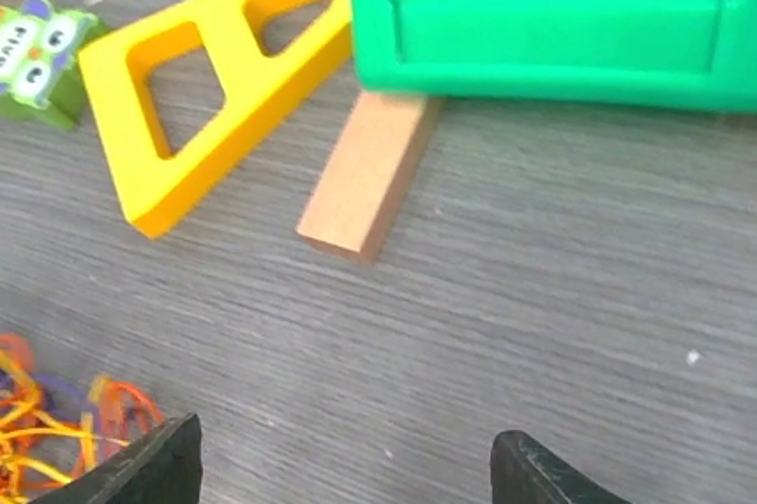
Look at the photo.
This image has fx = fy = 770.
1. Of right or left, which half of the picture lacks the yellow triangle block at 163,182? Return JSON.
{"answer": "right"}
2. From the camera's view, which way would the yellow triangle block at 163,182 have to be slid to move it away from the gripper, left or right? Return JSON.
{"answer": "left"}
